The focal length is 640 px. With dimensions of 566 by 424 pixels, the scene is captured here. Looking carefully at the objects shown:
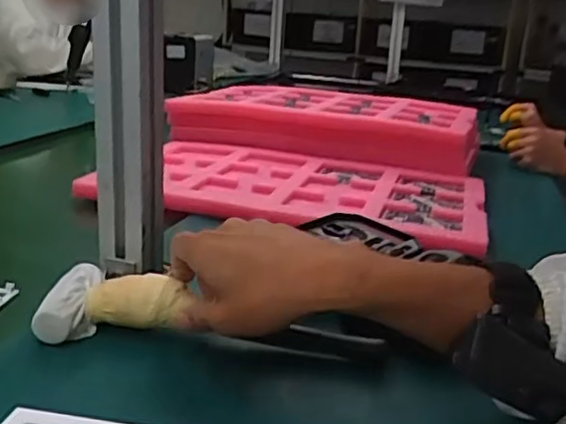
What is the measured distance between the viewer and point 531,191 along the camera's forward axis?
110.8 cm

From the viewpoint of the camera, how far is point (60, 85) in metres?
1.702

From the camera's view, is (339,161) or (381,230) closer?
(381,230)

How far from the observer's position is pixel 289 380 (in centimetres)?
44.3

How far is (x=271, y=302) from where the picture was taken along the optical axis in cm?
37.2

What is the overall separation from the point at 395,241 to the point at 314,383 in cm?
24.4

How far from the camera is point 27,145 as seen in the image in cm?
103.3

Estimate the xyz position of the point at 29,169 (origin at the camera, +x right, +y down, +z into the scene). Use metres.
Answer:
(-0.379, -0.063, 0.970)

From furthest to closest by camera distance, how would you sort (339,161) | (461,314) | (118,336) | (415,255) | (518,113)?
(518,113)
(339,161)
(415,255)
(118,336)
(461,314)

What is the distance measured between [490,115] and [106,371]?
4.695ft

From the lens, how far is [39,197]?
3.073ft

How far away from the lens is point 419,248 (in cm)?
62.7

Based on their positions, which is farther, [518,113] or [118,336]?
[518,113]

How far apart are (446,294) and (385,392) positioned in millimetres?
96

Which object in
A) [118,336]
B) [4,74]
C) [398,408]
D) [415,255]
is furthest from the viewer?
[4,74]

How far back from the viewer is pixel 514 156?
1.135 metres

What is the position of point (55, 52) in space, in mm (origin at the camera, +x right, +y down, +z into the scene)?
(-570, -401, 1624)

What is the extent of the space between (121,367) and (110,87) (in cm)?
20.2

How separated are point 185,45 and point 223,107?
0.634 m

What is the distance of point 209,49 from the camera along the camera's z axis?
1.713 m

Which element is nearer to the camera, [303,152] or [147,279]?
[147,279]

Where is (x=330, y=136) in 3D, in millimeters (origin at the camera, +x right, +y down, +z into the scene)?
(73, -116, 994)

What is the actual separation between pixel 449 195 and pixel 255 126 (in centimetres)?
33.6
